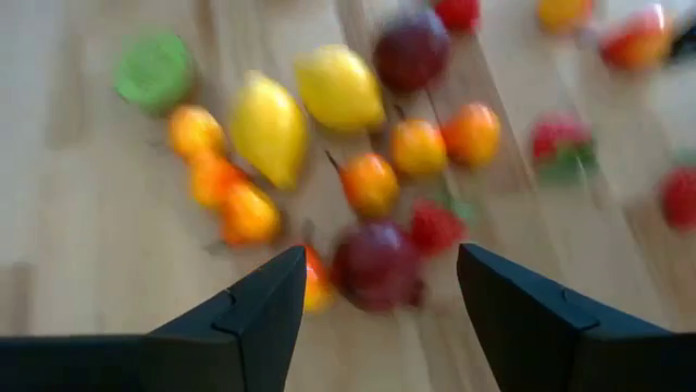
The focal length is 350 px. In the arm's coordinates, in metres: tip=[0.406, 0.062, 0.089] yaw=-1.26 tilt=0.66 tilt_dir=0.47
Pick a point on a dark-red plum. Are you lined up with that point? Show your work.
Dark-red plum: at (376, 265)
Going straight down, the gripper lands at: (393, 272)
Error right in the picture: about -0.007 m
Error up in the picture: about 0.003 m
Picture right, in the arm's axes = (cos(yaw), sin(yaw)) = (cos(-1.26), sin(-1.26)) = (0.306, -0.952)
Picture up, in the arm's axes = (-sin(yaw), cos(yaw)) = (0.952, 0.306)
Move = error right * picture right + error up * picture up = -0.007 * (0.306, -0.952) + 0.003 * (0.952, 0.306) = (0.001, 0.008) m
Target = tip + move = (0.406, 0.062) + (0.001, 0.008) = (0.407, 0.070) m
Length of the move = sqrt(0.001^2 + 0.008^2) = 0.008 m
Lined up (within 0.02 m)? 0.008 < 0.02, so yes
